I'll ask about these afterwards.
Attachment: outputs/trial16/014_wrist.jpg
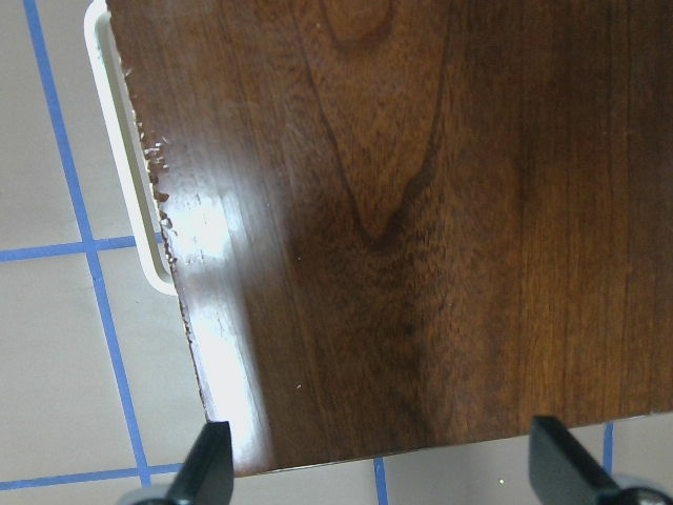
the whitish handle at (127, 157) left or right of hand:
Left
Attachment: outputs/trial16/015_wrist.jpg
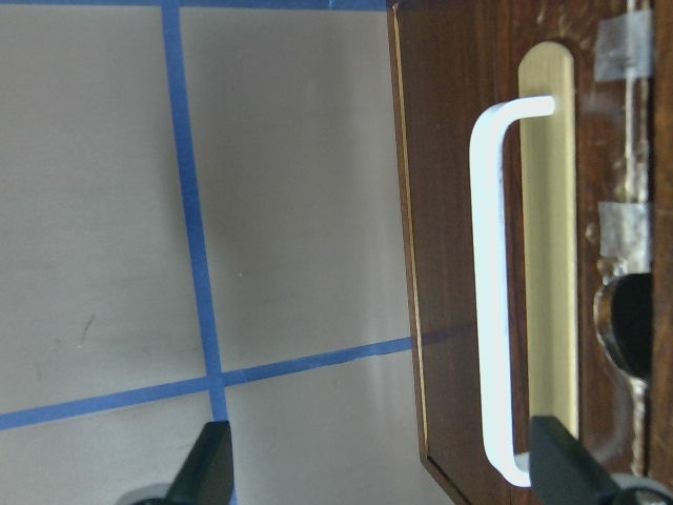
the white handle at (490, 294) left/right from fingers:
Right by 49 mm
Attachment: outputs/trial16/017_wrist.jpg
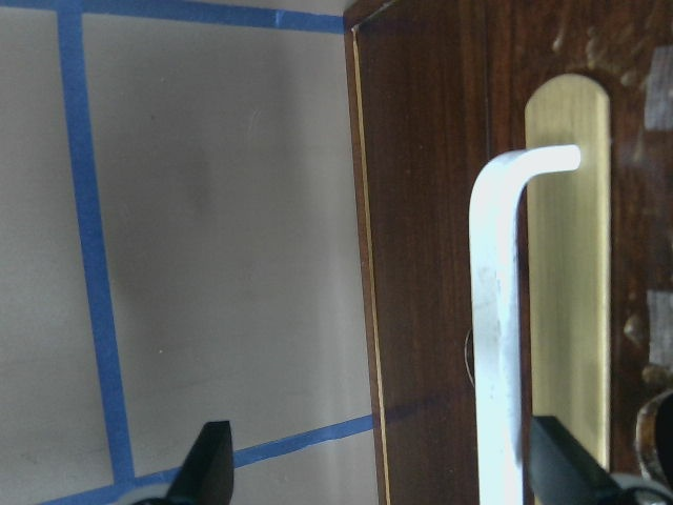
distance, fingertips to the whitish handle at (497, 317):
55 mm
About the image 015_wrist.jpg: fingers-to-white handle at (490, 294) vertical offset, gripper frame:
Up by 37 mm
